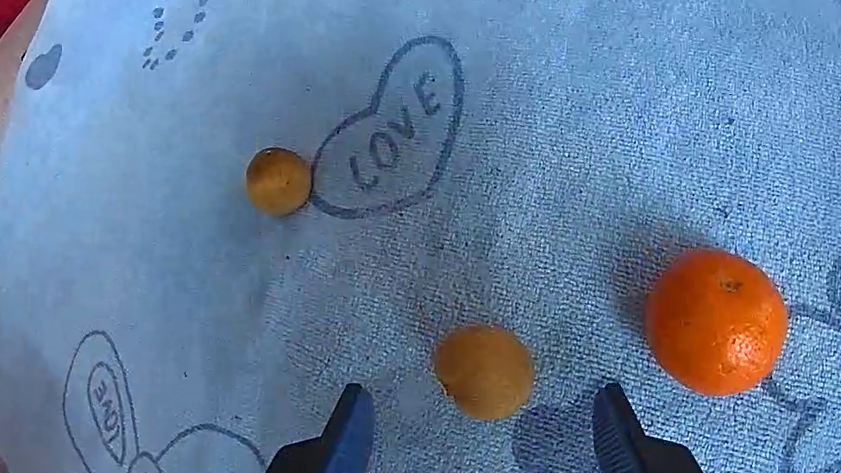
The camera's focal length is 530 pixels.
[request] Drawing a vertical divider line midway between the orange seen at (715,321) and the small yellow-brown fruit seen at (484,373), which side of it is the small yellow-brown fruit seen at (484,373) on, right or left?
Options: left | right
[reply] left
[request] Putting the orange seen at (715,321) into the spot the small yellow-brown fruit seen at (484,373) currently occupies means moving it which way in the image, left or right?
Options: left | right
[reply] left
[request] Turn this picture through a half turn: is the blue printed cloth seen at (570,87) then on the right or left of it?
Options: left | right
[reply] left
